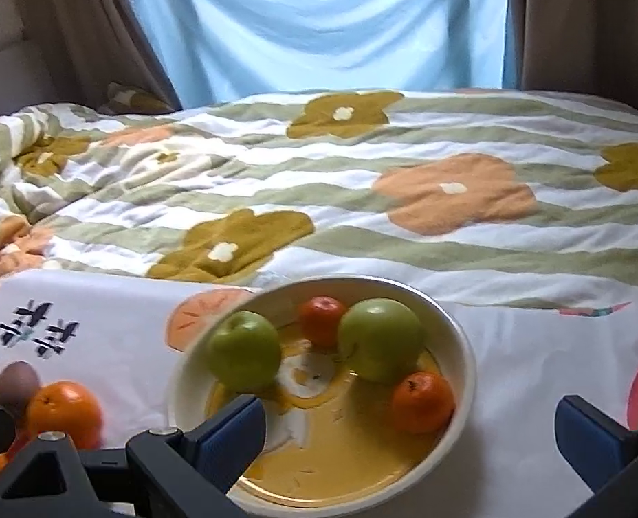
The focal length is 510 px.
**Question:** Give an estimate of the distance between the brownish fruit @ (18, 385) and the blue sheet @ (324, 3).
1. 865 millimeters 2. 1475 millimeters
**Answer:** 2

**Question:** Give an estimate of the distance between the cream bowl @ (462, 367) and the flowered quilt @ (400, 189).
1. 935 millimeters 2. 641 millimeters
**Answer:** 2

**Question:** what depth is the blue sheet @ (324, 3) at
1. 384 millimeters 2. 1496 millimeters 3. 2952 millimeters 4. 758 millimeters
**Answer:** 2

